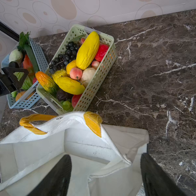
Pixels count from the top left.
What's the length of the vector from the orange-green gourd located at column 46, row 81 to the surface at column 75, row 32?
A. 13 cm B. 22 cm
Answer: B
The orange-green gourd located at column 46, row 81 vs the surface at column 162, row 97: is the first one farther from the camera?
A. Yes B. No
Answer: A
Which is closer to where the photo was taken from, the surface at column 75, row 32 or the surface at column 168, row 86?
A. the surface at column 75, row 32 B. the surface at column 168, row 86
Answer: B
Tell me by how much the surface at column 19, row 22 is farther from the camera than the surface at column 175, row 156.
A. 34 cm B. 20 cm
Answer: A
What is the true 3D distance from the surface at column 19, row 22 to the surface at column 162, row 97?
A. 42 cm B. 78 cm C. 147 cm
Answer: B
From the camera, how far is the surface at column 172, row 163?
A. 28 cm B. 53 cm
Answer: A
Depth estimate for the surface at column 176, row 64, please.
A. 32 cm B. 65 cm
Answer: A
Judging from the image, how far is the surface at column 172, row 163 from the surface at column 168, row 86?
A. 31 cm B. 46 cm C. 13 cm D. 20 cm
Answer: D
